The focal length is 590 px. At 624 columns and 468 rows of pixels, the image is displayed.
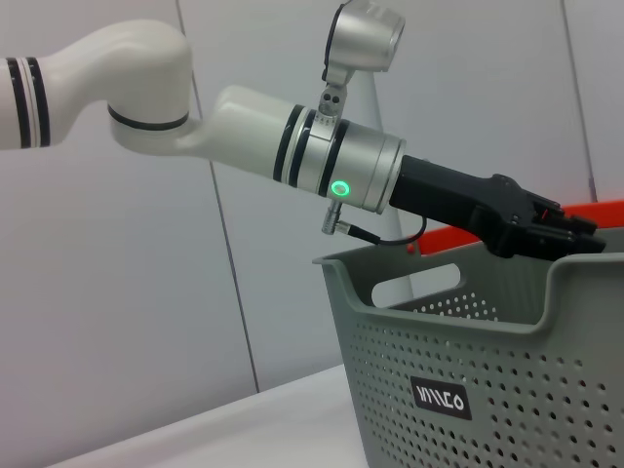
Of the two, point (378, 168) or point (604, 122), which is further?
point (604, 122)

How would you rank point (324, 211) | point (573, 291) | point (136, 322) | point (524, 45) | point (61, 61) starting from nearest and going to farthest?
point (573, 291), point (61, 61), point (524, 45), point (136, 322), point (324, 211)

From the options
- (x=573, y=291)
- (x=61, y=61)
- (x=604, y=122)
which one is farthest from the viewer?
(x=604, y=122)

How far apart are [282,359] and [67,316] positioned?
30.6 centimetres

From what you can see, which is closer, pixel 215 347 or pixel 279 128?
pixel 279 128

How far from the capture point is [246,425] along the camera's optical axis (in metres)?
0.709

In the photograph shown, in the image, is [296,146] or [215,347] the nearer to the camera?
[296,146]

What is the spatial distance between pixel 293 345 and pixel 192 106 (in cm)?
38.2

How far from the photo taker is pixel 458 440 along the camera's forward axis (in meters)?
0.378

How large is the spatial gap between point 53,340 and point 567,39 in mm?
692

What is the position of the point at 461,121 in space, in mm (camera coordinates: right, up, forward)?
(179, 145, 738)

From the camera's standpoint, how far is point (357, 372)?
1.609ft

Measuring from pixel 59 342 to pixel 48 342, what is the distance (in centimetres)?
1.4

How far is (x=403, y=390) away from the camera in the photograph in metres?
0.427

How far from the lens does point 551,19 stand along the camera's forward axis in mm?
586

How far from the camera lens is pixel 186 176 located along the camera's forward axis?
83.7cm

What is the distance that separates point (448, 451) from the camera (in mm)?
391

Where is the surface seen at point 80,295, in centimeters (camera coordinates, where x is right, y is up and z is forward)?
(-31.2, -7.7, 78.2)

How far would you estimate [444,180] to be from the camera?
1.549ft

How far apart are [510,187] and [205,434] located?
0.460 meters

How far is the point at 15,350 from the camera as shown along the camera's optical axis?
747 mm

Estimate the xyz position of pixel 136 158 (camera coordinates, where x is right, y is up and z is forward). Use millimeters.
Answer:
(-247, 108, 811)

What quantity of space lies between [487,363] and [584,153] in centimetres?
32.1
